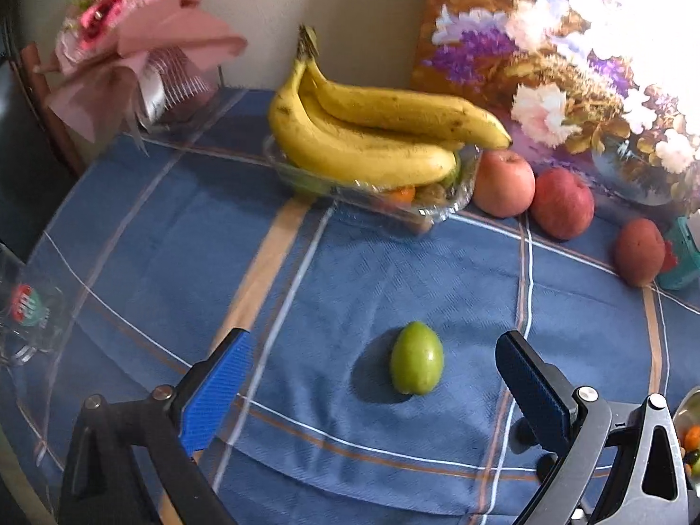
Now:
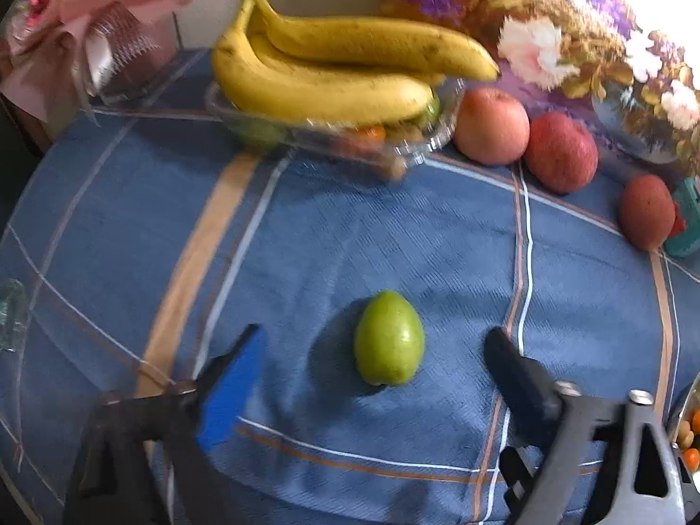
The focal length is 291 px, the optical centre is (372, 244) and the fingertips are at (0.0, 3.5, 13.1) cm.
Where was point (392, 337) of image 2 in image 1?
[420, 356]
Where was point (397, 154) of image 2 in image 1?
[426, 214]
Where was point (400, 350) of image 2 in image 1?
[426, 366]
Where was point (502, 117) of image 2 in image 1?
[512, 176]
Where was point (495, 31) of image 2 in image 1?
[509, 98]
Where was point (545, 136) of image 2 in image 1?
[549, 191]
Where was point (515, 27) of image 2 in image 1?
[526, 92]
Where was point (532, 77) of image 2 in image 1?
[540, 137]
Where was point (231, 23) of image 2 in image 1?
[285, 82]
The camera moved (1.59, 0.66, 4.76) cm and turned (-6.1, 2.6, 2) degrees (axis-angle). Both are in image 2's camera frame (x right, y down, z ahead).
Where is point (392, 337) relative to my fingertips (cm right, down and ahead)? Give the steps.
Match in image 1: (420, 356)
Lens distortion: too large to triangulate
Depth ≈ 13.8 cm
Right of the camera ≈ 1.0 cm
Down from the camera ≈ 4.6 cm
From the fingertips = (right, down, depth) - fingertips = (1.0, 4.6, 13.8) - (0.0, 3.5, 13.1) = (1.0, 1.1, 0.7) cm
Is that point where the fingertips would close? maybe
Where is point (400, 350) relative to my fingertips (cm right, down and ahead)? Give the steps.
Match in image 1: (426, 366)
Lens distortion: too large to triangulate
Depth ≈ 13.7 cm
Right of the camera ≈ 1.4 cm
Down from the camera ≈ 5.2 cm
From the fingertips = (right, down, depth) - fingertips = (1.4, 5.2, 13.7) - (0.0, 3.5, 13.1) = (1.4, 1.7, 0.6) cm
Is that point where the fingertips would close? no
